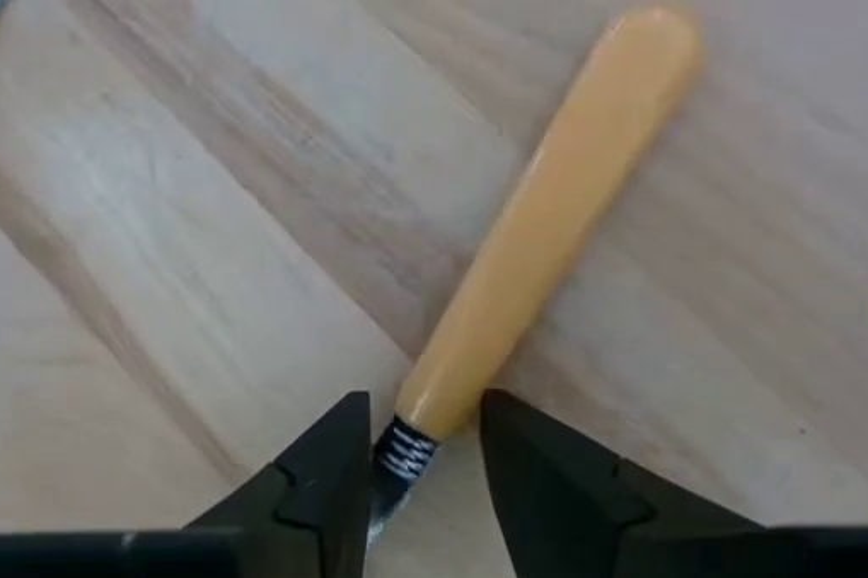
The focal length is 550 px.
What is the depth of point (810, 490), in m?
0.106
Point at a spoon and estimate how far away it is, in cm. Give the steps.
Position in the image: (538, 248)
Opposite edges: (479, 250), (551, 294)
Span in pixels = sqrt((551 - 479)^2 + (294 - 250)^2) = 84 px
Real span: about 1.6 cm
Depth = focal length * real span / span in pixels = 550 * 1.6 / 84 = 10.5 cm
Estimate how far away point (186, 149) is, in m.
0.124
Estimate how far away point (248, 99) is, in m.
0.123
